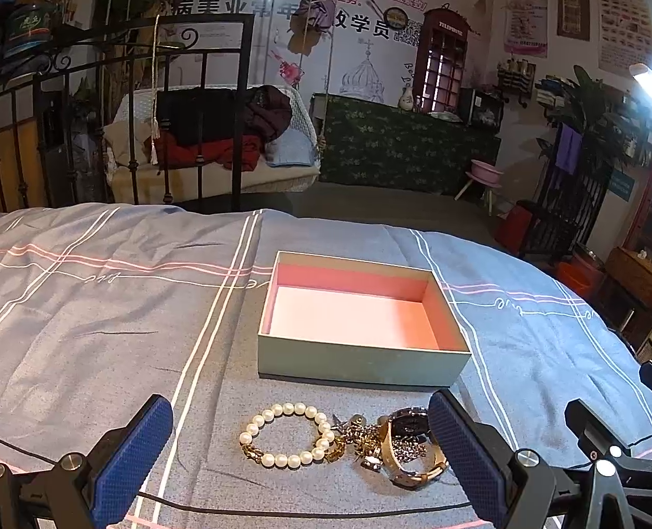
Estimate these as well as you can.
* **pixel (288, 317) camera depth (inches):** 14
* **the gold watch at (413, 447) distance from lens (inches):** 9
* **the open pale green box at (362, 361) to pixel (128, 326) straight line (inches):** 10
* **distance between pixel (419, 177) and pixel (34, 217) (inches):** 110
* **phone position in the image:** Phone not found
